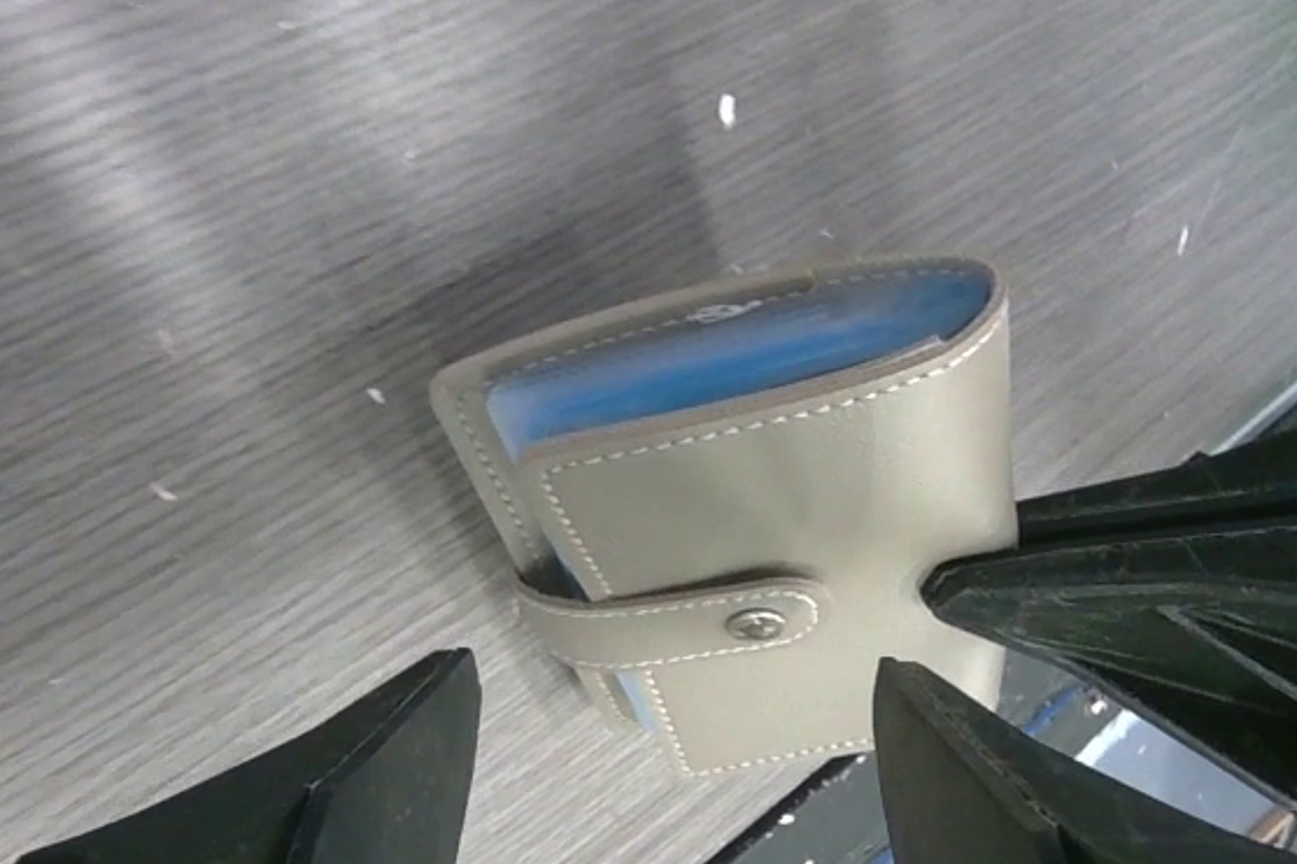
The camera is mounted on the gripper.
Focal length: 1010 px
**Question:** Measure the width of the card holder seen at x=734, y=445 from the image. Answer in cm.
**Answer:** Somewhere near 8.4 centimetres.

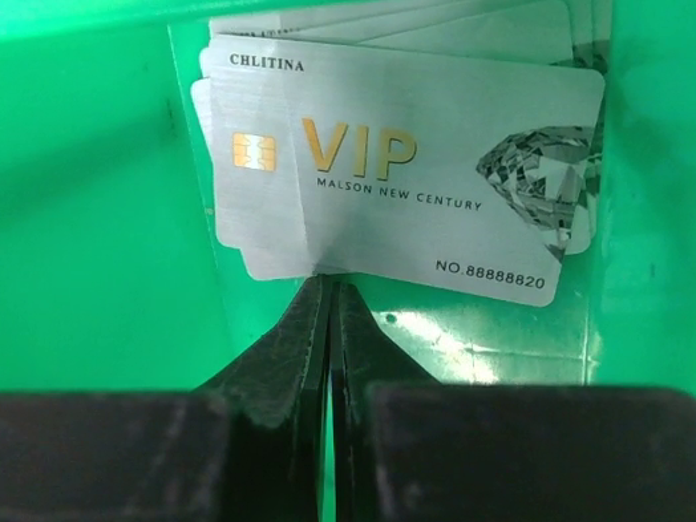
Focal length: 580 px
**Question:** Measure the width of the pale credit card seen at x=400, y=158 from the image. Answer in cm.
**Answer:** Somewhere near 5.3 centimetres.

